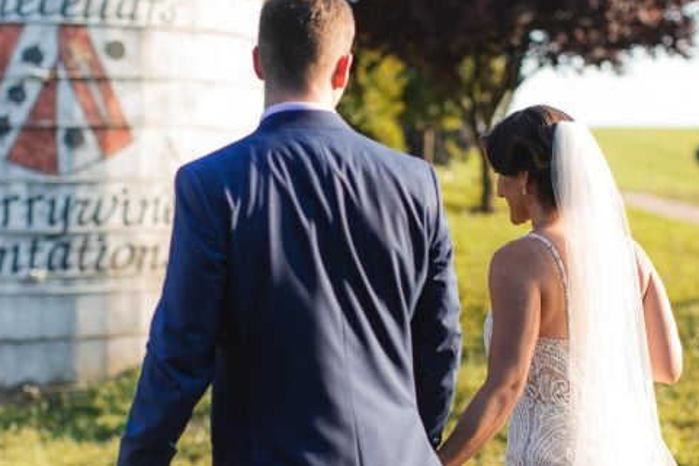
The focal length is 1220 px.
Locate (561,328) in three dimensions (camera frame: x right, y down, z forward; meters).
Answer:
(0.61, 0.28, 3.52)

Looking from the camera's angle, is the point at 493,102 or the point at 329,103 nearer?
the point at 329,103

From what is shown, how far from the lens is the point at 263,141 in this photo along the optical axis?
9.53 feet

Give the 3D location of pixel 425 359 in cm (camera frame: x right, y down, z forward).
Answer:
(20, 34, 325)

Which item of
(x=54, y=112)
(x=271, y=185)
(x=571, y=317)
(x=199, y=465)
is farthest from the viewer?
(x=54, y=112)

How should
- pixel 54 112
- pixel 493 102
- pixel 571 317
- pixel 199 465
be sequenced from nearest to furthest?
pixel 571 317 < pixel 199 465 < pixel 54 112 < pixel 493 102

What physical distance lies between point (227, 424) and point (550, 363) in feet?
3.55

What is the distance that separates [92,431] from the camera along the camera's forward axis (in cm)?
925

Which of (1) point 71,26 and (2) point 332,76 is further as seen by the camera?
(1) point 71,26

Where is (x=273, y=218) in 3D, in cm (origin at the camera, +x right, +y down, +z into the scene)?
(-18, -3, 285)

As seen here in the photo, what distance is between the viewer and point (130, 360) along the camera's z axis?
35.1ft

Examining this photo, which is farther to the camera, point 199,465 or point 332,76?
point 199,465

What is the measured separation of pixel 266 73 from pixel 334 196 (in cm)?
36

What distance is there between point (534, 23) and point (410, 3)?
240 cm

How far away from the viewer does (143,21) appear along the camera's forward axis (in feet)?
34.5

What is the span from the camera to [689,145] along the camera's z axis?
7651 cm

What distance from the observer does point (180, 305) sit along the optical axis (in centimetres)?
279

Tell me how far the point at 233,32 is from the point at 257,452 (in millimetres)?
8664

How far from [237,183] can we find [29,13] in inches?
311

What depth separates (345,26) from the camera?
3008 millimetres

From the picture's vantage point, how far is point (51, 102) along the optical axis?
33.3 feet

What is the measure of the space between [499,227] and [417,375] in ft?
58.8

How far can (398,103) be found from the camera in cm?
3536
